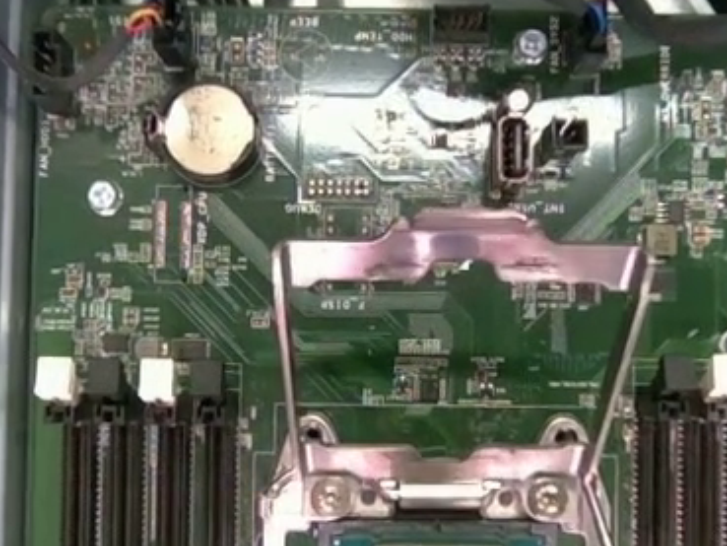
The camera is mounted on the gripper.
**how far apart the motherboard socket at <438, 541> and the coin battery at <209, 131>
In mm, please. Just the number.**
101

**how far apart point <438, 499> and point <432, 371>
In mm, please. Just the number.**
28

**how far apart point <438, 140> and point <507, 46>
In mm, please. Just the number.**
27

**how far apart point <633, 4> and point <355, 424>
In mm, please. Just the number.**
102

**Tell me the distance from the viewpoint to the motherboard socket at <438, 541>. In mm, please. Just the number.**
162

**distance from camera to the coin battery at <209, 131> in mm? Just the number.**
174

